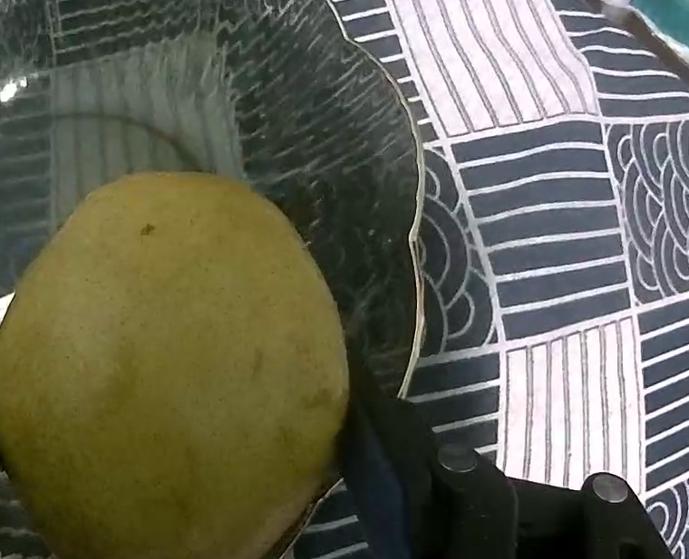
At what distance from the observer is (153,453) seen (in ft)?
0.252

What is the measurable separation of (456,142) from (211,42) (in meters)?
0.107

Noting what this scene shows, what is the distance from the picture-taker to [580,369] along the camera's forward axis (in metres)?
0.189

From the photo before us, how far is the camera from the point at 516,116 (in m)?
0.200

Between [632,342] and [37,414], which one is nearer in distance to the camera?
[37,414]

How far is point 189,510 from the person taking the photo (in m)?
0.080

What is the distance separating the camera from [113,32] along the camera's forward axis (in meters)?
0.207

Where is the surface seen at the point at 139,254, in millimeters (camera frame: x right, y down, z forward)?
(-31, -4, 81)

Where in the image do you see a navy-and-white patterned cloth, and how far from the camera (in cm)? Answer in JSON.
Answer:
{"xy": [599, 183], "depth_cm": 20.2}

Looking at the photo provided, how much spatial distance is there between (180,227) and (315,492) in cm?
5.2

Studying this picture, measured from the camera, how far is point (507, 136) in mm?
197

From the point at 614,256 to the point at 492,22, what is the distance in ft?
0.341

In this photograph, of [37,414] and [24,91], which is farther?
[24,91]

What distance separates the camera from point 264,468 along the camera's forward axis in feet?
0.276

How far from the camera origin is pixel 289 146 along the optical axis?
0.639ft

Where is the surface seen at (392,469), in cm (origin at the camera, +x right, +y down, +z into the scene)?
(0.9, 3.0, 8.6)

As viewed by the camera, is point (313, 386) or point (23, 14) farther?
point (23, 14)

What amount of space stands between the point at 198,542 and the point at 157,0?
21.5 cm
